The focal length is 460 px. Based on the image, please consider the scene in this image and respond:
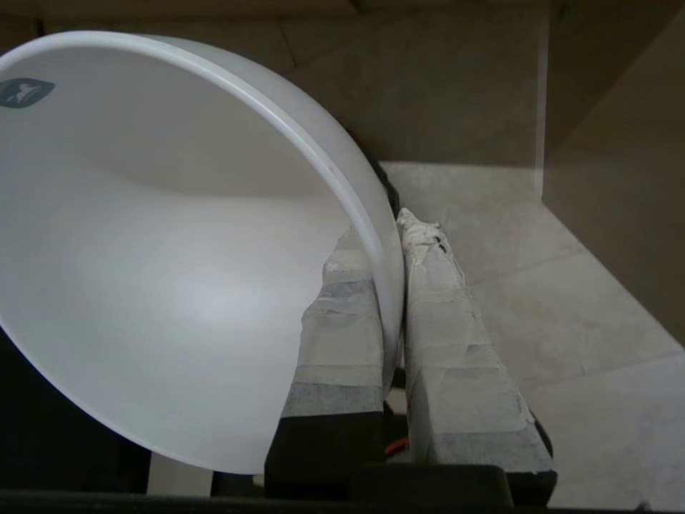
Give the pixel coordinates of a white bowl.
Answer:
(128, 242)

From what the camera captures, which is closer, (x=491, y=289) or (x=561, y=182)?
(x=561, y=182)

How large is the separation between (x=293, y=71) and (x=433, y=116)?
35.5 centimetres

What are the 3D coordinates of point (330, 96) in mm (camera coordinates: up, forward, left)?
(388, 1114, 30)

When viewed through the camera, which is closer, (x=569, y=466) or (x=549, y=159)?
(x=549, y=159)

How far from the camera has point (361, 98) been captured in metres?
1.103

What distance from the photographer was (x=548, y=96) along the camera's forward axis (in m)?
0.957

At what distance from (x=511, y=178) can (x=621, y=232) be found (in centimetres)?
54.6

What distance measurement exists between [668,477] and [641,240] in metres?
1.106

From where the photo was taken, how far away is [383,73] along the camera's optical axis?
1.077 metres

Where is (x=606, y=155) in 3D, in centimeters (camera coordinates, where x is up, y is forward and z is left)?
(13.8, 61.7, -36.2)

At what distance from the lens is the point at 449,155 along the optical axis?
1.098 m

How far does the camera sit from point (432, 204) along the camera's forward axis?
1140 mm

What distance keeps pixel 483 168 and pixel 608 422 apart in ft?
2.530

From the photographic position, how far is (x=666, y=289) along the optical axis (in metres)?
0.445

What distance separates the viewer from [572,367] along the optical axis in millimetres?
1185

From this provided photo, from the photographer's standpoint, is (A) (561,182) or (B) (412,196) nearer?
(A) (561,182)

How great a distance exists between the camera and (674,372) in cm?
114.0
